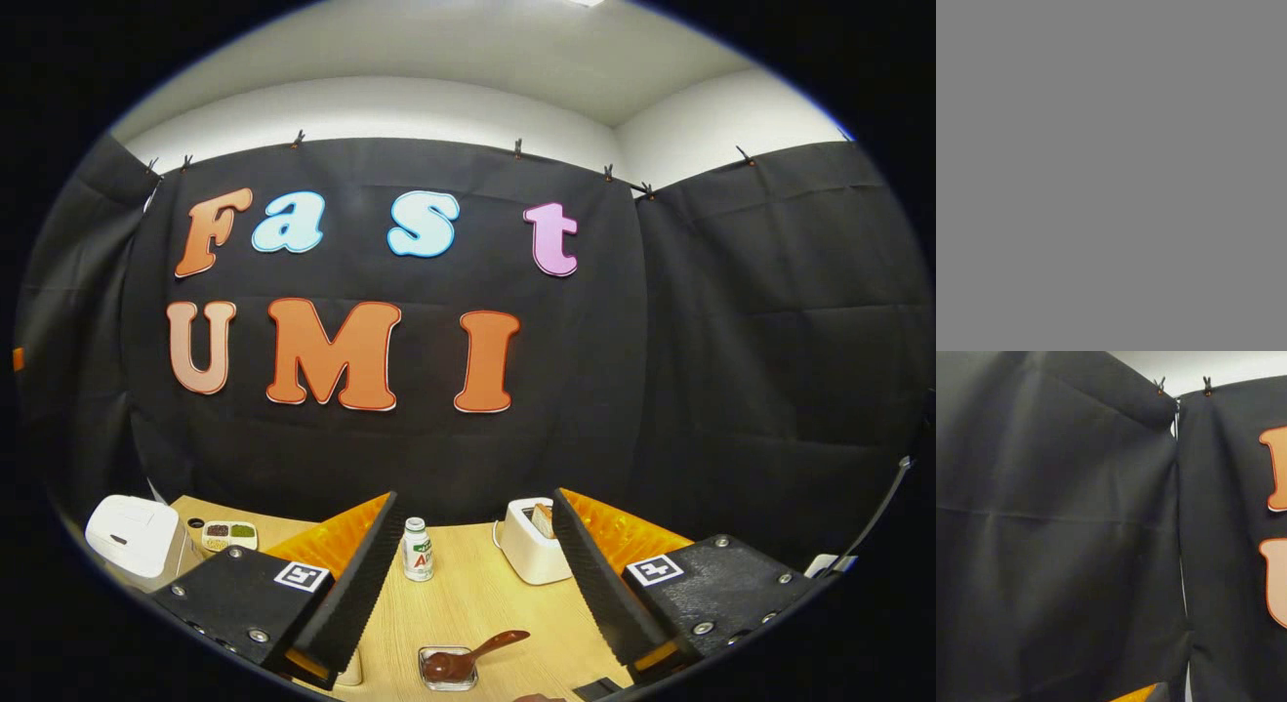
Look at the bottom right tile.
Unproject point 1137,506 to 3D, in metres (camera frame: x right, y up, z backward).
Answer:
(0.078, 0.066, -0.926)

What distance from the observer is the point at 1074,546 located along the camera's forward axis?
0.73m

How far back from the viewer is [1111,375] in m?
0.84

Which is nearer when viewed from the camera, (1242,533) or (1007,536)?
(1007,536)

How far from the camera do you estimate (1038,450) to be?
682mm

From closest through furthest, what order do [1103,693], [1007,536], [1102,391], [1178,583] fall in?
[1007,536] → [1103,693] → [1102,391] → [1178,583]

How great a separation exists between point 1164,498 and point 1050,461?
0.48m

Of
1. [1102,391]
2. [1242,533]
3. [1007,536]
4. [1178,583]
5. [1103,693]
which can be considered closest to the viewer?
[1007,536]

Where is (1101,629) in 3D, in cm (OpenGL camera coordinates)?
(-4.0, -29.6, -75.8)

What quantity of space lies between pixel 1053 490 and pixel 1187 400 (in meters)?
0.77

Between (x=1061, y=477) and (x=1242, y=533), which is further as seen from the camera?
(x=1242, y=533)

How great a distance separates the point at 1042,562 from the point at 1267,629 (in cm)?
70.8

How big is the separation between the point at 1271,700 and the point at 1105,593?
2.289 feet

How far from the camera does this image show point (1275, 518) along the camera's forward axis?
0.80m

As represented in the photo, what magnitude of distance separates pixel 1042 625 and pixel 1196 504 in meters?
0.68

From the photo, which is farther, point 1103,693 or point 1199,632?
point 1199,632

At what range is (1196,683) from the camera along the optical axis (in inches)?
37.13

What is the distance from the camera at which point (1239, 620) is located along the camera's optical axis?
2.918ft

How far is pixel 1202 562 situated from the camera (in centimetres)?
97.6

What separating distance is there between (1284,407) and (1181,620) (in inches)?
35.80

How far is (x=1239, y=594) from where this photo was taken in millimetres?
898

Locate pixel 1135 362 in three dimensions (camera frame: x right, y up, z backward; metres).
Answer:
(0.021, 0.973, -1.398)

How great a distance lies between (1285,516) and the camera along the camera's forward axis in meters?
0.78
